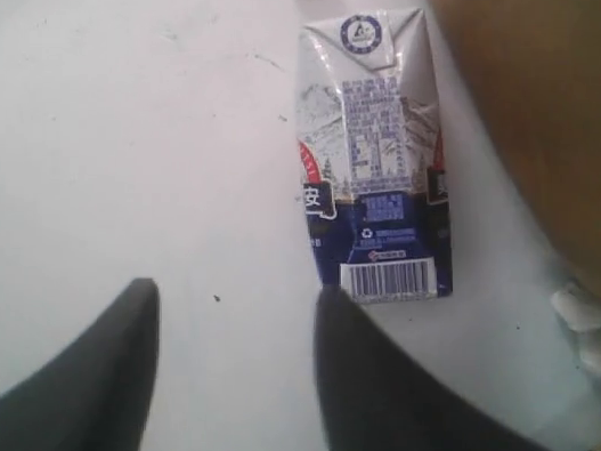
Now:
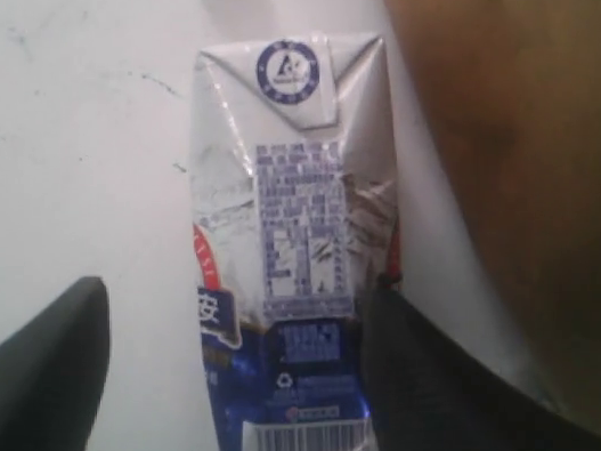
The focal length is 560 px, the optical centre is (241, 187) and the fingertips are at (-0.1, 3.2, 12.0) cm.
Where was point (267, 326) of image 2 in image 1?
[354, 198]
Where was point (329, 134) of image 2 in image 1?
[389, 72]
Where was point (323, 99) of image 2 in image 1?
[385, 50]
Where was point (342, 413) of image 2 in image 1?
[408, 255]
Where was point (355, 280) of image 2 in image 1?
[411, 166]
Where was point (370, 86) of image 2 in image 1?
[415, 40]
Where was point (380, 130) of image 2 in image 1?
[424, 69]
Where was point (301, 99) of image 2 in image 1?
[370, 50]
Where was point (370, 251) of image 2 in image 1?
[421, 149]
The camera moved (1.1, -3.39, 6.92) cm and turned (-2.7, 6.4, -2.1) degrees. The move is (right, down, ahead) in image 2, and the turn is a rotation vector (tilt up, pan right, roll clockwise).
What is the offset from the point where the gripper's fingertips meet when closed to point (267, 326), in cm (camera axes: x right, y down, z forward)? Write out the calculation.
Match in image 1: (354, 198)
Lens distortion: small
Without the rotation = (354, 198) rotated by (2.7, -6.4, 2.1) degrees = (290, 175)
Parallax in y = 175 - 326 = -151 px
Pixels from centre = 175 - 187 = -12 px
Depth = (focal length * move down - pixels from centre * move ahead) / parallax = (560 * (-3.39) - (-12) * 6.92) / (-151) = (-1898.4 - (-83.04)) / (-151) = -1815.36 / (-151) = 12.0 cm
Right of the camera = (x - centre x) * depth / focal length = (267 - 241) * 12.0 / 560 = 0.6 cm
Down from the camera = (y - centre y) * depth / focal length = (326 - 187) * 12.0 / 560 = 3.0 cm
From the fingertips = (right, down, depth) - fingertips = (0.6, 3.0, 12.0) - (-0.1, 3.2, 12.0) = (0.7, -0.2, 0.0) cm
Is that point where the fingertips would close? yes
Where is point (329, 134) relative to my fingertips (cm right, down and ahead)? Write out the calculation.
Match in image 1: (389, 72)
Lens distortion: small
Without the rotation = (389, 72) rotated by (2.7, -6.4, 2.1) degrees = (329, 52)
Parallax in y = 52 - 134 = -82 px
Pixels from centre = 52 - 187 = -135 px
Depth = (focal length * move down - pixels from centre * move ahead) / parallax = (560 * (-3.39) - (-135) * 6.92) / (-82) = (-1898.4 - (-934.2)) / (-82) = -964.2 / (-82) = 11.8 cm
Right of the camera = (x - centre x) * depth / focal length = (329 - 241) * 11.8 / 560 = 1.9 cm
Down from the camera = (y - centre y) * depth / focal length = (134 - 187) * 11.8 / 560 = -1.1 cm
From the fingertips = (right, down, depth) - fingertips = (1.9, -1.1, 11.8) - (-0.1, 3.2, 12.0) = (2.0, -4.3, -0.2) cm
Is that point where the fingertips would close? no
